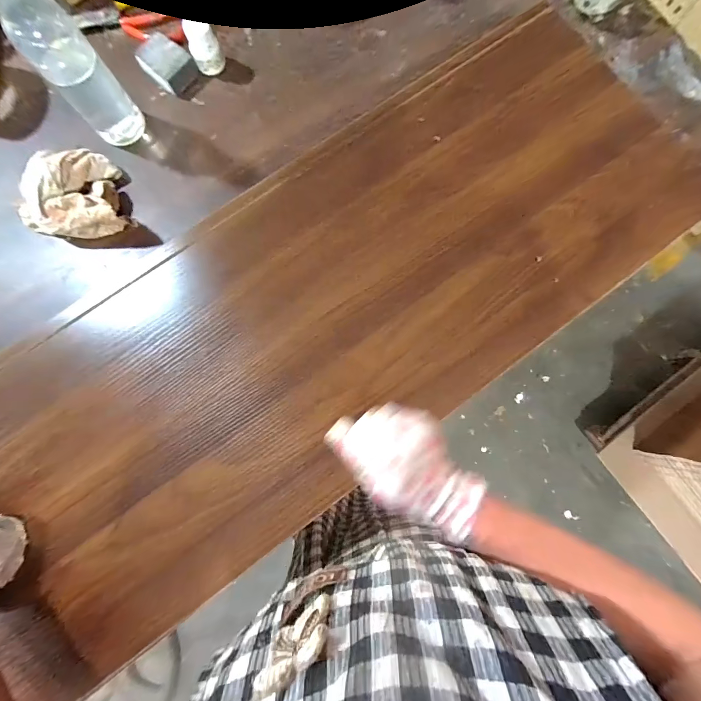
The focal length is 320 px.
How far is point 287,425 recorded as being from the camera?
35.9 centimetres

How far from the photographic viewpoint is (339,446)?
320 millimetres

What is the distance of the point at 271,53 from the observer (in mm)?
471

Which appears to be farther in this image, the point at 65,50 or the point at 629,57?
the point at 629,57

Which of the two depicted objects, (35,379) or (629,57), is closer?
(35,379)

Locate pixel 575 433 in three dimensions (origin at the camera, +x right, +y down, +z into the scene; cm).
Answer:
(81.6, 30.2, 117.5)

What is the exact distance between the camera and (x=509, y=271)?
1.241 ft

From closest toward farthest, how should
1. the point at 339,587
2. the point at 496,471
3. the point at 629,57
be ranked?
the point at 339,587 → the point at 629,57 → the point at 496,471

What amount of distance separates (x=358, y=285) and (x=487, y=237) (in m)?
0.163

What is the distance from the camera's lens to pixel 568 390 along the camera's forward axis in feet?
3.957

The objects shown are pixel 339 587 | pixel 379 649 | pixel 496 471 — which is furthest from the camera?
pixel 496 471

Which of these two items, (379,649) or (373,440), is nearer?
(379,649)

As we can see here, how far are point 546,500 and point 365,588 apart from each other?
1234 millimetres

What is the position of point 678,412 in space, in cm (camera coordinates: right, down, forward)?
(109.7, 20.7, 108.4)

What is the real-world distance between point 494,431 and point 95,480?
1.165 m

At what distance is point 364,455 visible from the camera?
30.3 cm

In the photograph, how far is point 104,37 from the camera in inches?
18.08

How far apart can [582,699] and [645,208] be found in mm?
471

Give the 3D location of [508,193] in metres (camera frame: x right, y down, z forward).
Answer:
(0.187, -0.186, 0.384)

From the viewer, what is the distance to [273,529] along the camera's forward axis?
339 millimetres

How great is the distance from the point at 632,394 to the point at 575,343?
0.840ft

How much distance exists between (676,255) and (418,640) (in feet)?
5.293

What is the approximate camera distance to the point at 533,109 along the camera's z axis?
395 millimetres
